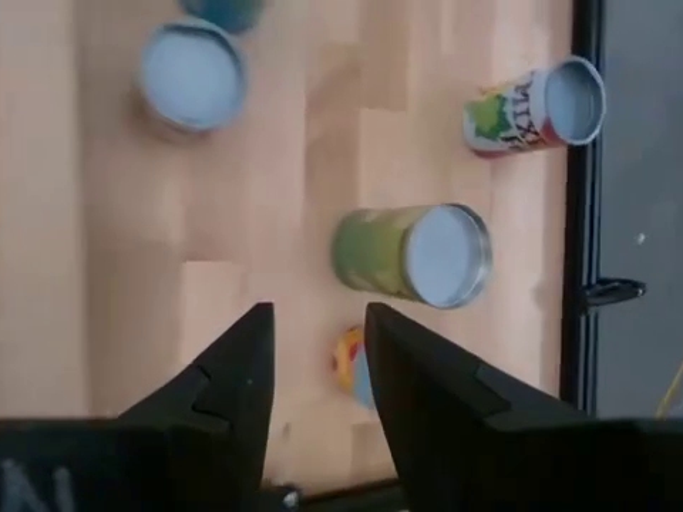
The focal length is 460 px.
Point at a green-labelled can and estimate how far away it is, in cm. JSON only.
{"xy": [411, 253], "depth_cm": 27.6}
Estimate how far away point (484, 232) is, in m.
0.290
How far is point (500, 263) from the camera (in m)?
0.424
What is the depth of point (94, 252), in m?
0.297
